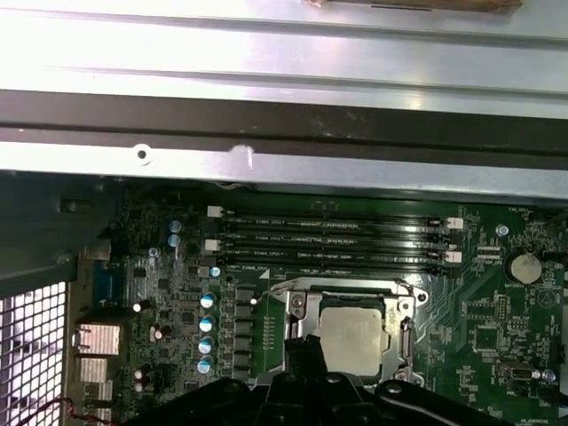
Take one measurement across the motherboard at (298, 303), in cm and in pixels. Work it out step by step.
Physical size: about 30.3 cm
Opposite edges: (95, 301), (561, 307)
Size in pixels = sqrt((561 - 95)^2 + (307 - 301)^2) = 466 px
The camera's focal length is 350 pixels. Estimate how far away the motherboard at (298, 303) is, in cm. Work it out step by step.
Depth = focal length * physical size / size in pixels = 350 * 30.3 / 466 = 22.8 cm
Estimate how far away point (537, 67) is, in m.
0.26
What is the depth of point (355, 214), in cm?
22.9
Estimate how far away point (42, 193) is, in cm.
12.6
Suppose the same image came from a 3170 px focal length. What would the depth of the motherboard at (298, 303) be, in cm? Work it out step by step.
Depth = focal length * physical size / size in pixels = 3170 * 30.3 / 466 = 206.1 cm
